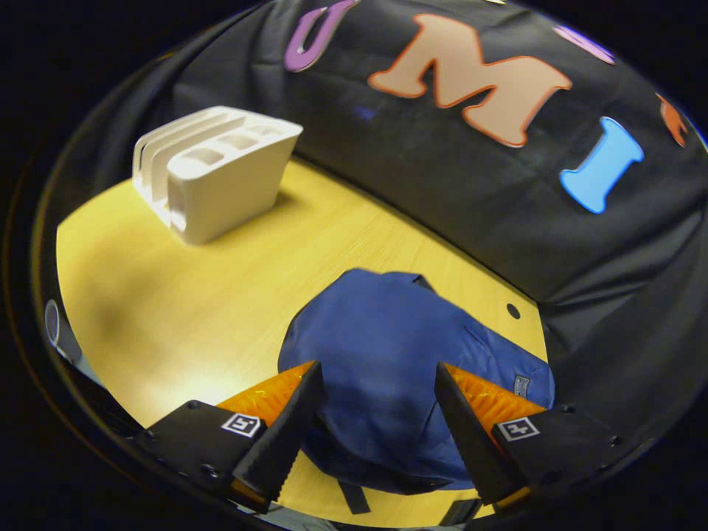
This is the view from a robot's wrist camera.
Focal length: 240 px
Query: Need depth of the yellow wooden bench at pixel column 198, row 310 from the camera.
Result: 0.242 metres
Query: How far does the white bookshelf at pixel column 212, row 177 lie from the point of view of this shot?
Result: 0.245 metres
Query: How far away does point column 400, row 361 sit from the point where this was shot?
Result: 0.222 metres
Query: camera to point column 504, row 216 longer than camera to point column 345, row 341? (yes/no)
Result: yes
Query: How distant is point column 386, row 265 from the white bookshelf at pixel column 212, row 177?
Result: 0.341 metres
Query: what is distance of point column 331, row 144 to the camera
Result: 0.515 metres
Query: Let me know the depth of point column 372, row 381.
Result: 0.199 metres
